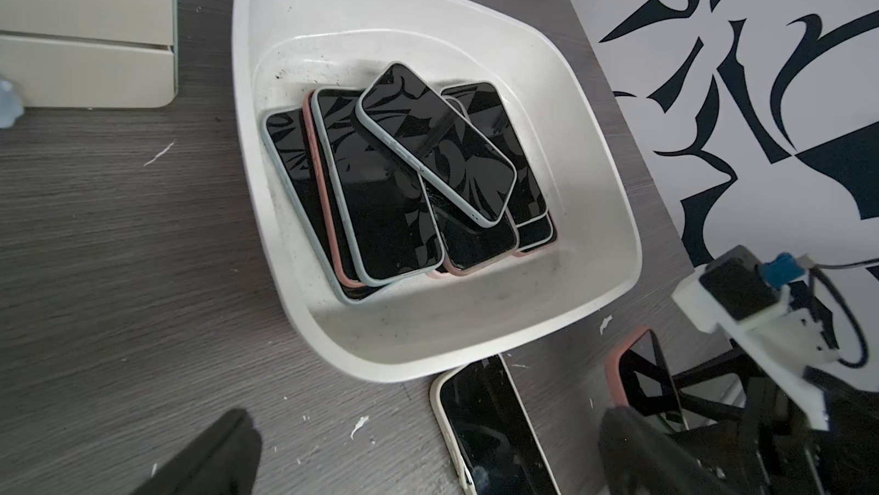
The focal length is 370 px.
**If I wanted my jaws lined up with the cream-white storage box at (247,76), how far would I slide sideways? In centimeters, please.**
Just about 9.6cm left.

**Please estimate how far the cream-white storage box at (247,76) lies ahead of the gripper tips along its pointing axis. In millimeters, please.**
153mm more.

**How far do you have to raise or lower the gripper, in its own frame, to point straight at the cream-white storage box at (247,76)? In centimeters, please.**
Shift 6.4cm up.

